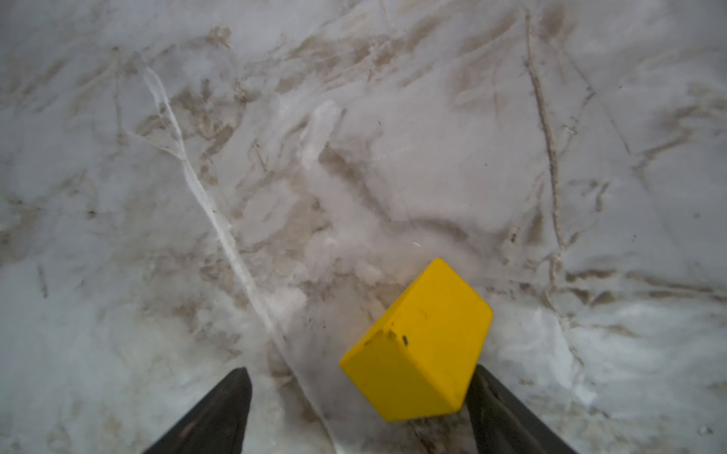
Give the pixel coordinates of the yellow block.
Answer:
(421,346)

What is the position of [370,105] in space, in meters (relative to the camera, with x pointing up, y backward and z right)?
(0.055, -0.113, 0.005)

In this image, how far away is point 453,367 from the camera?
0.078 metres

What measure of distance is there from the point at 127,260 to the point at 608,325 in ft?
0.684

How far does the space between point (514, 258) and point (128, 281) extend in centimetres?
17.6

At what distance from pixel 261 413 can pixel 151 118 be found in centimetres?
14.3

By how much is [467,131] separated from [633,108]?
60 millimetres

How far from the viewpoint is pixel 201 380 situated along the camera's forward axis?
0.116 meters

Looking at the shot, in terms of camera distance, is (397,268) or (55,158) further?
(55,158)

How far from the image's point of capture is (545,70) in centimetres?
10.3

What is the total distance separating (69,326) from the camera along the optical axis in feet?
0.421

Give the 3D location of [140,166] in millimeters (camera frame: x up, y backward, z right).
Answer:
(34, -129, -110)

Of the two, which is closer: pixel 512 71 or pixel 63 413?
pixel 512 71

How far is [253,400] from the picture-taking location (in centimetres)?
11.1

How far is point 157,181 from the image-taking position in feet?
0.415

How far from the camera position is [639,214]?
0.094 metres

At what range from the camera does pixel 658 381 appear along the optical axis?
90 mm
